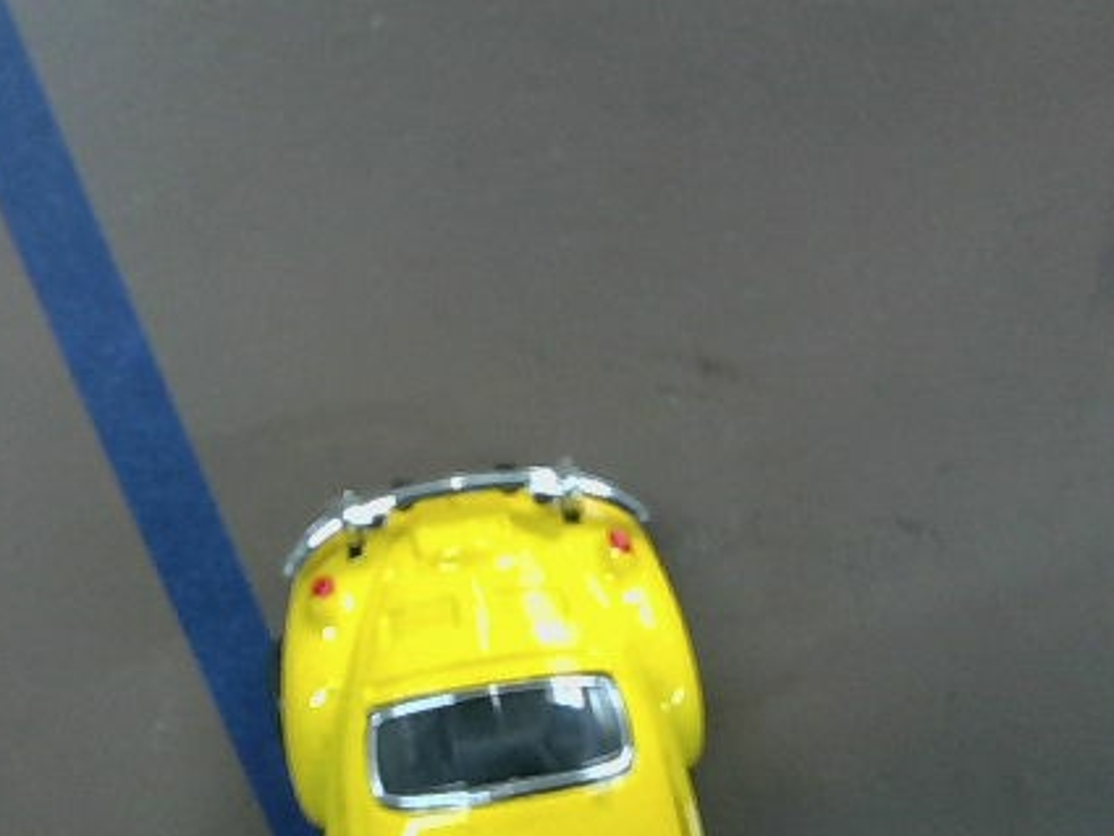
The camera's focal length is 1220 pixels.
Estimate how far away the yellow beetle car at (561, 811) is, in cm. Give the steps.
Physical size ~ 4.1 cm
Edge pixels: (320, 826), (694, 804)
Size in the image = sqrt((694 - 320)**2 + (826 - 804)**2) = 375 px
Distance = focal length * physical size / size in the image = 1220 * 4.1 / 375 = 13.3 cm
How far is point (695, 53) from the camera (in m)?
0.139
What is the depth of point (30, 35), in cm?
13.9
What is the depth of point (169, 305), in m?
0.146
